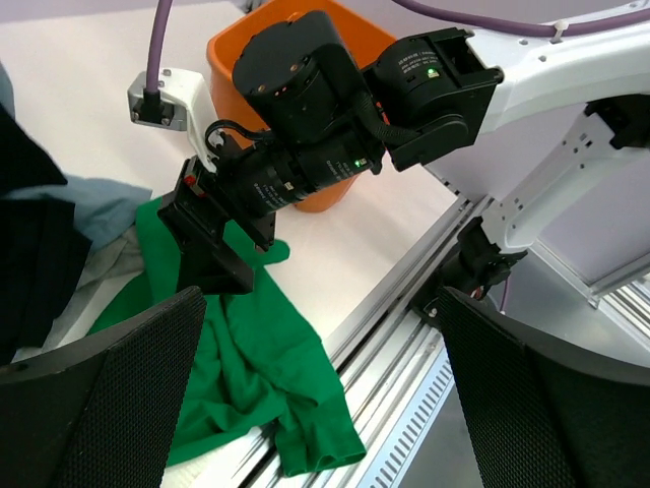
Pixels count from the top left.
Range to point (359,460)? Around 433 mm
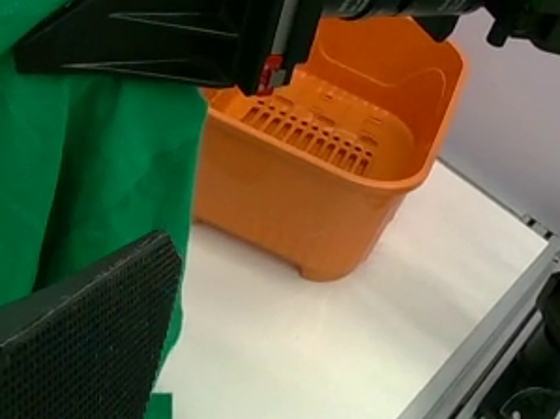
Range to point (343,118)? Around 1005 mm
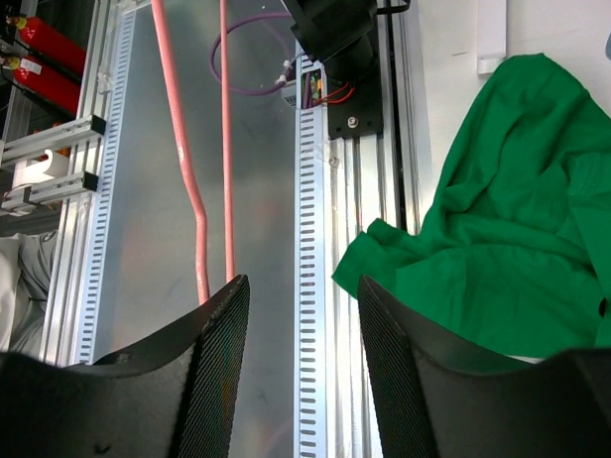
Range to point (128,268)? Around 595 mm
